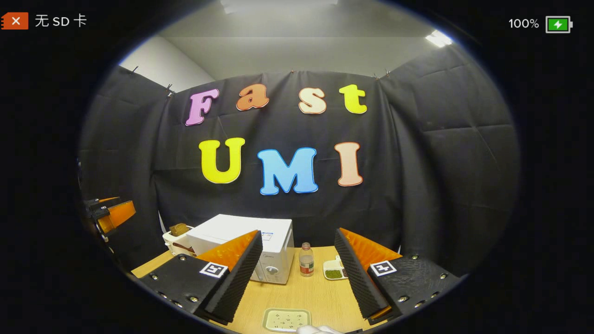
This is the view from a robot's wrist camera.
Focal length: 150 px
**Question:** Looking at this photo, what's the depth of the microwave oven near (279, 250)? Roughly is fine. Reply in plain English.
**Answer:** 41 cm or so.

**Question:** Need depth of the point at (197, 79) from the camera. Roughly is fine. Reply in plain English.
**Answer:** I'd say 155 cm.

**Question:** What's the distance from my viewpoint to the point at (390, 161)? Roughly is fine. Reply in plain English.
**Answer:** Somewhere near 82 cm.

**Question:** How far into the scene is the point at (412, 208), counting from the camera? Roughly is fine. Reply in plain English.
**Answer:** I'd estimate 62 cm.

**Question:** What's the z-distance of the point at (267, 109) from the camera? Roughly is fine. Reply in plain English.
**Answer:** Close to 87 cm.

**Question:** Does the point at (306, 171) lie beyond 43 cm of the camera?
**Answer:** Yes.

